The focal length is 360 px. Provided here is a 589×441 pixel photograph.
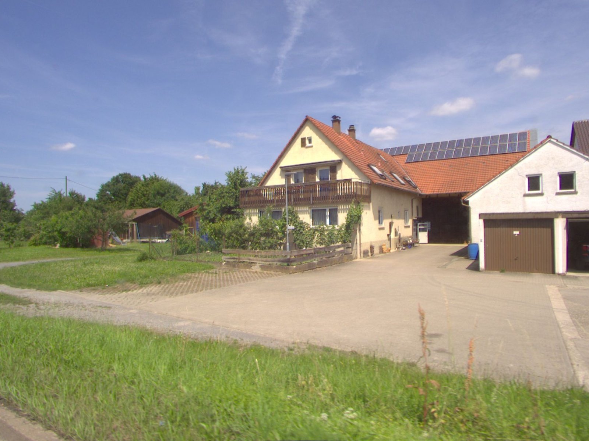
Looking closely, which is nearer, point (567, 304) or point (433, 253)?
point (567, 304)

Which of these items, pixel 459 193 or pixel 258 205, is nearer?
pixel 258 205

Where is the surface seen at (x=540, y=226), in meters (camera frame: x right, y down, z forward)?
(10.27, 0.26, 14.81)

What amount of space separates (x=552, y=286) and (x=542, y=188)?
9.43 meters

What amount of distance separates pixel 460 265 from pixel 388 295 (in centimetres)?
1038

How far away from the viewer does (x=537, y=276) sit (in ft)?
47.2

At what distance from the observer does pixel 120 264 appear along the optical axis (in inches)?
689

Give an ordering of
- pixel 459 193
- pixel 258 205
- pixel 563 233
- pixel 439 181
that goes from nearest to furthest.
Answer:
pixel 563 233 < pixel 258 205 < pixel 459 193 < pixel 439 181

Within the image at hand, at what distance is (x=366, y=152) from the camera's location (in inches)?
1202

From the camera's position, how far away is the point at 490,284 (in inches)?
504

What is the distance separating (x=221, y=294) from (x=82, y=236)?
25.0 metres

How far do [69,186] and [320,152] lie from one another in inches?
2525

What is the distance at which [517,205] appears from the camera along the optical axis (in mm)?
20208

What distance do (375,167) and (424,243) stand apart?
1161 cm

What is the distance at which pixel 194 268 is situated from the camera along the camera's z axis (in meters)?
16.3

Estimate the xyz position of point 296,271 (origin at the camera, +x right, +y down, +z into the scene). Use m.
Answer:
(0.10, 2.15, 15.67)

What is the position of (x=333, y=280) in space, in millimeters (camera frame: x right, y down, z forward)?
(1473, 2188, 13579)

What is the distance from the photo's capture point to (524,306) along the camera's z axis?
9.31 m

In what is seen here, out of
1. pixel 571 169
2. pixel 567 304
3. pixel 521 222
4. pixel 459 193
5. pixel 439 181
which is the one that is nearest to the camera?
pixel 567 304

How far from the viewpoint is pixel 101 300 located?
10074 mm

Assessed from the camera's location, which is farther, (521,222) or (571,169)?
(571,169)

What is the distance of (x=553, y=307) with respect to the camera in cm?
909

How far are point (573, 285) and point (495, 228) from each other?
3.89 metres
